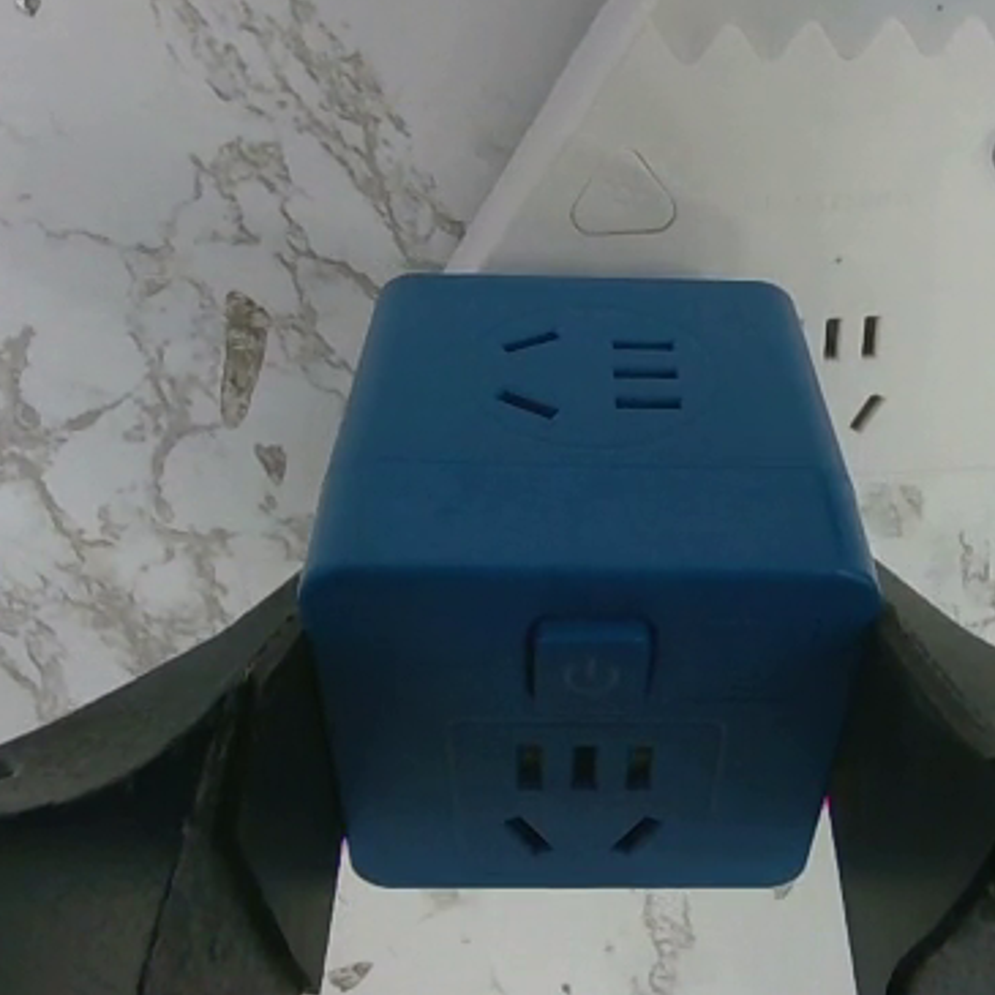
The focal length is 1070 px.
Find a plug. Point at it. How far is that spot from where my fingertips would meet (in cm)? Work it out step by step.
Where the fingertips would meet: pixel (595, 568), depth ≈ 14.9 cm
Plug: pixel (587, 582), depth ≈ 10.5 cm
Ahead = object depth − fingertip depth = 10.5 − 14.9 = -4.4 cm
Right of the fingertips ≈ 0.0 cm
Down from the fingertips ≈ -0.4 cm
Total distance = √(ahead² + right² + down²) = √((-4.4)² + 0.0² + (-0.4)²) = 4.4 cm
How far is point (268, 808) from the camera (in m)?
0.096
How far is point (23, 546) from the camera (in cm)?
21.5
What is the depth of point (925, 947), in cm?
9.3
